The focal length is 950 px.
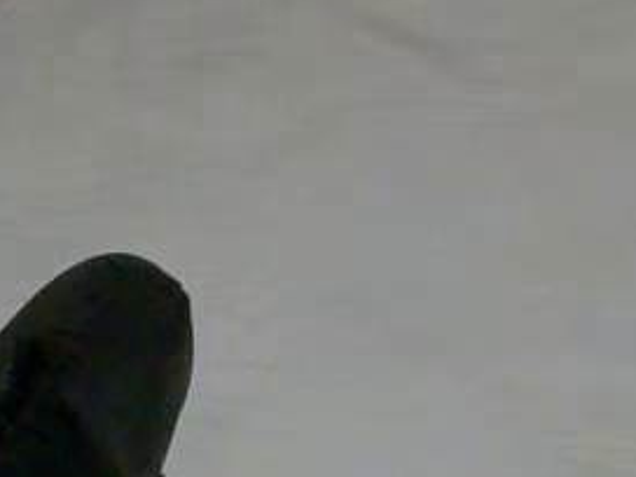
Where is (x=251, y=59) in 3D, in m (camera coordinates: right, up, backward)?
(-0.045, 0.123, -0.665)

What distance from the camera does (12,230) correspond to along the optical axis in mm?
536

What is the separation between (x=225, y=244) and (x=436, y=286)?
0.12m

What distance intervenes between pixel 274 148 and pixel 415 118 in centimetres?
8.1

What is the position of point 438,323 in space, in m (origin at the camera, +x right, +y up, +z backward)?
(0.049, -0.035, -0.382)

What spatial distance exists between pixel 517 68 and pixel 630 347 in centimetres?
25.9

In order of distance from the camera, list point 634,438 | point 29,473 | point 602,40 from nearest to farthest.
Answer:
point 29,473 < point 634,438 < point 602,40

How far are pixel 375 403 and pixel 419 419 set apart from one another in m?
0.02

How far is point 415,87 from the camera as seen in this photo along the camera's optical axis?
57.1 cm

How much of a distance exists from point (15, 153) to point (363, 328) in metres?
0.32

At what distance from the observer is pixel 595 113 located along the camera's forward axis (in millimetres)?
492

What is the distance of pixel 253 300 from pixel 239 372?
4.8 cm

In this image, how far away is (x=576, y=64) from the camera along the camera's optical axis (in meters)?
0.55

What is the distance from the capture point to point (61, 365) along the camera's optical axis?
81 mm

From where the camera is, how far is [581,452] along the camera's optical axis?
30.8cm

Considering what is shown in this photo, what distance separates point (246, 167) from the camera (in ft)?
1.75

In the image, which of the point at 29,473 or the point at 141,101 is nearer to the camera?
the point at 29,473

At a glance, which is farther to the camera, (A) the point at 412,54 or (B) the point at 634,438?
(A) the point at 412,54

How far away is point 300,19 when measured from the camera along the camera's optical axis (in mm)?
712

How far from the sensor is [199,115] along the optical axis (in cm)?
60.9

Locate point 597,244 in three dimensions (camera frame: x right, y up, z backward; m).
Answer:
(0.120, -0.003, -0.399)

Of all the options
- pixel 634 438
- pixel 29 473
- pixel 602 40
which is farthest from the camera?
pixel 602 40
